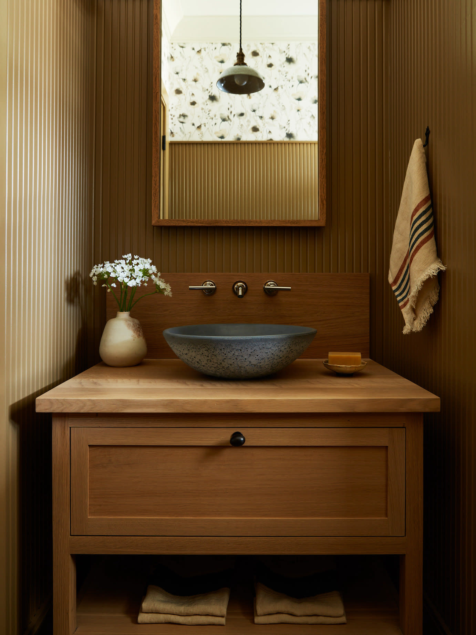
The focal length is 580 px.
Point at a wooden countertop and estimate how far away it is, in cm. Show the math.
Location: (236, 394)
Edges: (39, 397), (439, 400)
Apparent span = √((439 − 39)² + (400 − 397)²) = 400 px
Physical span ≈ 92.2 cm
Distance = focal length × physical span / apparent span = 580 × 92.2 / 400 = 133.7 cm
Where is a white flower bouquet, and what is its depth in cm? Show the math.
Location: (128, 278)
Edges: (89, 274), (169, 284)
Apparent span = √((169 − 89)² + (284 − 274)²) = 81 px
Physical span ≈ 23.4 cm
Distance = focal length × physical span / apparent span = 580 × 23.4 / 81 = 167.6 cm
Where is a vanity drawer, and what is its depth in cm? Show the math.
Location: (238, 483)
Edges: (70, 483), (403, 483)
Apparent span = 403 − 70 = 333 px
Physical span ≈ 74.9 cm
Distance = focal length × physical span / apparent span = 580 × 74.9 / 333 = 130.5 cm
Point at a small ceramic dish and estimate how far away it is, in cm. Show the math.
Location: (344, 368)
Edges: (326, 367), (364, 368)
Apparent span = √((364 − 326)² + (368 − 367)²) = 38 px
Physical span ≈ 10.0 cm
Distance = focal length × physical span / apparent span = 580 × 10.0 / 38 = 152.6 cm
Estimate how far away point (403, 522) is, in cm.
129.5
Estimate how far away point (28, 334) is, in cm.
141.1
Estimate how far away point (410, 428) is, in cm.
130.5
